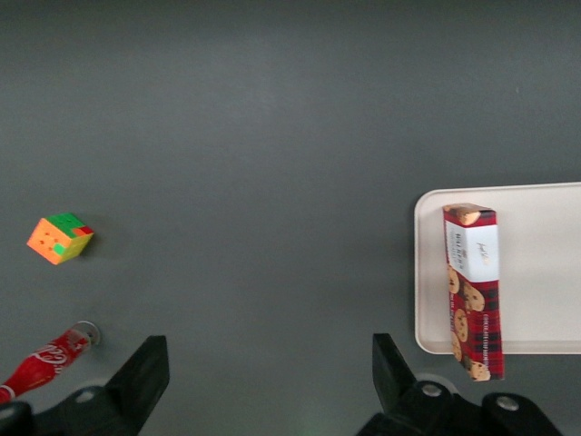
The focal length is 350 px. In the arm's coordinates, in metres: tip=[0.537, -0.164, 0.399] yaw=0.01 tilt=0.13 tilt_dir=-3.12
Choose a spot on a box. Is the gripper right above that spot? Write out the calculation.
Box: at (473, 289)
Where the gripper would land: (317, 213)
Error right in the picture ≈ 0.208 m
Error up in the picture ≈ -0.086 m
Picture right, in the arm's axes = (cos(yaw), sin(yaw)) = (cos(0.01), sin(0.01)) = (1.000, 0.010)
Picture up, in the arm's axes = (-sin(yaw), cos(yaw)) = (-0.010, 1.000)
Move = error right · picture right + error up · picture up = 0.208 · (1.000, 0.010) + (-0.086) · (-0.010, 1.000) = (0.209, -0.084) m
New position = tip + move = (0.537, -0.164) + (0.209, -0.084) = (0.746, -0.248) m
Distance to move = √(0.209² + (-0.084)²) = 0.225 m
Lined up (within 0.02 m)? 0.225 ≥ 0.02, so no
